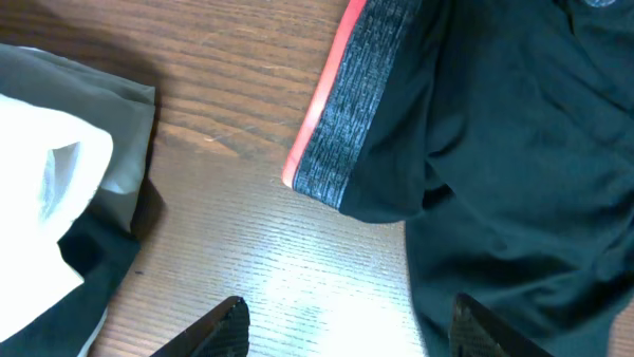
sideways offset the white garment near <55, 148> vs gripper
Answer: left: 149 mm
sideways offset the dark garment near <518, 146> vs gripper
Answer: right: 124 mm
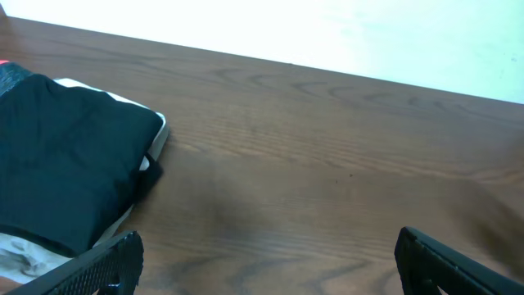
sideways offset the dark cloth near <77, 135> vs gripper
Answer: left: 218 mm
